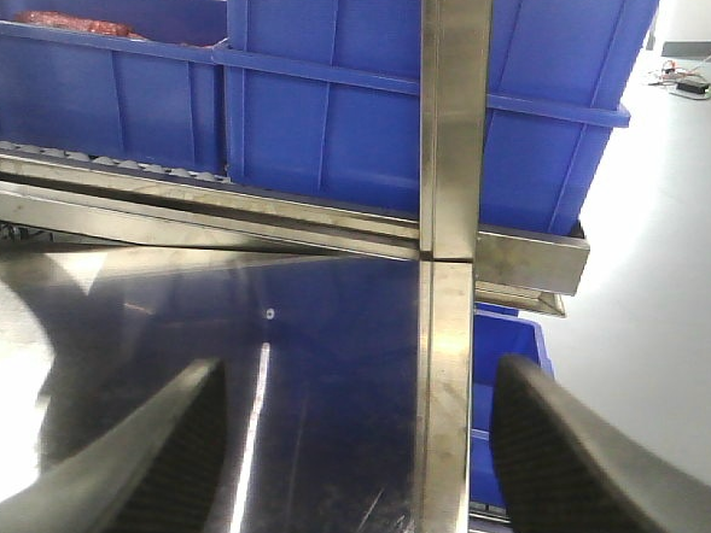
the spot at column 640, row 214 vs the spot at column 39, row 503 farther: spot at column 640, row 214
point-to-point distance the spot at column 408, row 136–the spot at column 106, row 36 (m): 0.388
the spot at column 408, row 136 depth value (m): 0.707
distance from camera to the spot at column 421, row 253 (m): 0.682
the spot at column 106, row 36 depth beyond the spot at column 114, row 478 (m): 0.655
